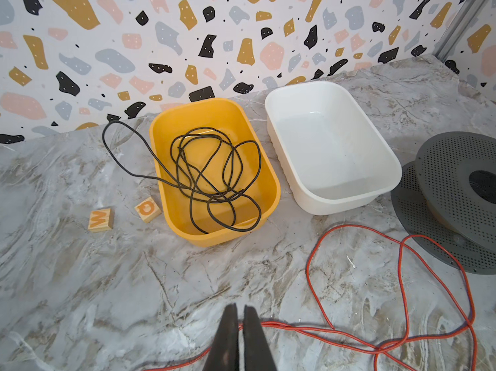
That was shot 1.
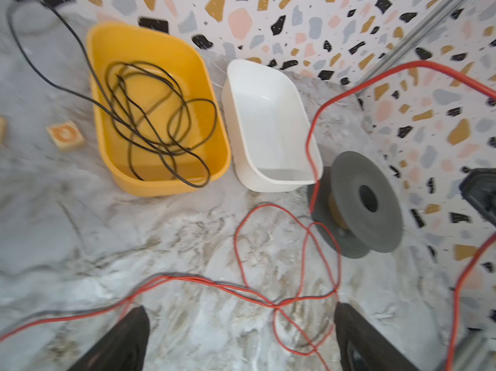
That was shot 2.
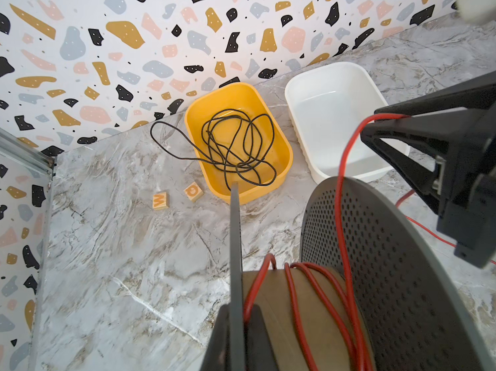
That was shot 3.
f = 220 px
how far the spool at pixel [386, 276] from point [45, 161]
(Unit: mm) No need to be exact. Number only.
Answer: 766
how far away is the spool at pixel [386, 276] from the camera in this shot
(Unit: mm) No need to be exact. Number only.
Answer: 90
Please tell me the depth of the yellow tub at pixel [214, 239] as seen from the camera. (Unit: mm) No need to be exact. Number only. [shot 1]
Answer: 294
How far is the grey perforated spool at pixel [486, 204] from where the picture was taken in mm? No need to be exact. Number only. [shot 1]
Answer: 308
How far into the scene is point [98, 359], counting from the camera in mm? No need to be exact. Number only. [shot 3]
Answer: 365
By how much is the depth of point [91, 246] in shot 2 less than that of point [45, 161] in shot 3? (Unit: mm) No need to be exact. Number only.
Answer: 317
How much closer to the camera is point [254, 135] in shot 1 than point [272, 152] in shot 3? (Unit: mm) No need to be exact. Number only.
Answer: 111
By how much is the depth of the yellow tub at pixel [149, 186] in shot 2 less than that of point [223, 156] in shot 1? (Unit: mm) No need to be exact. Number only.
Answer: 165
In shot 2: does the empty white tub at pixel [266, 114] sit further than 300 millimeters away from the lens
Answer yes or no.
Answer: Yes
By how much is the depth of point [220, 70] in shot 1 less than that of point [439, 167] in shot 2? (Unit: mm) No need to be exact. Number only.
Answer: 150
